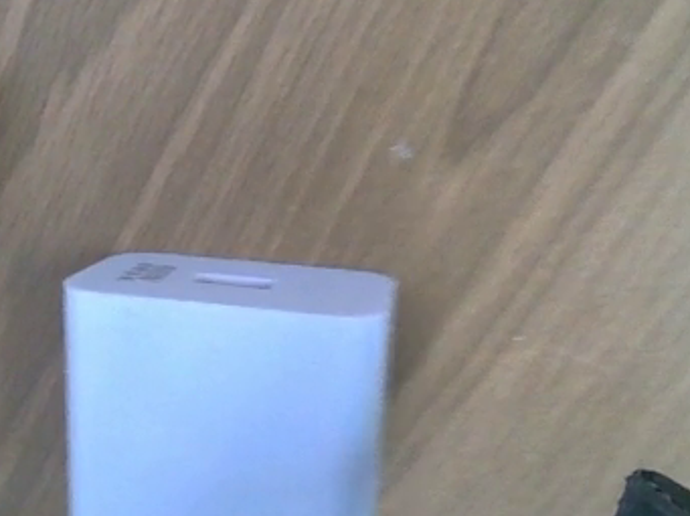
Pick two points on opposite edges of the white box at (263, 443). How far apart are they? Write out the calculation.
True size ~ 4.7 cm
Edge pixels: (69, 427), (378, 453)
Size in the image = sqrt((378 - 69)**2 + (453 - 427)**2) = 310 px
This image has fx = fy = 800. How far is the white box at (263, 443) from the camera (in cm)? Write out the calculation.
Depth = focal length * true size / size in the image = 800 * 4.7 / 310 = 12.1 cm
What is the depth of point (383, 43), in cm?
12.9
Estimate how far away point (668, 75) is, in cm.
12.0
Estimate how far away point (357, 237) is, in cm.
13.6
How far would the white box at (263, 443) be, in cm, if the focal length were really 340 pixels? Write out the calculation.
Depth = focal length * true size / size in the image = 340 * 4.7 / 310 = 5.2 cm
